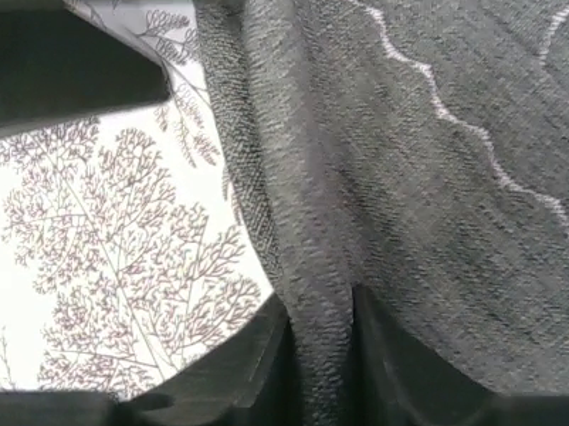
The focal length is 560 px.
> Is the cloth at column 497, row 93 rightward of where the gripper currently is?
yes
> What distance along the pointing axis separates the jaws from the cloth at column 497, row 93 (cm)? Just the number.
3.3
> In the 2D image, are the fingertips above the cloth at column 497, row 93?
no
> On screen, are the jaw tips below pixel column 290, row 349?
no
